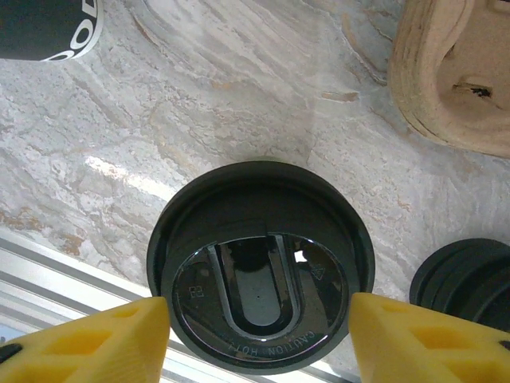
Prompt: From the tips of the fingers, how far forward along the approach axis is the dark cup?
Response: 0.099 m

Prompt: What lateral offset do the fingertips have to make up to be aligned with the dark cup?
Response: 0.105 m to the left

Prompt: vertical distance from gripper axis to the dark cup (end-effector frame)?
Response: 0.079 m up

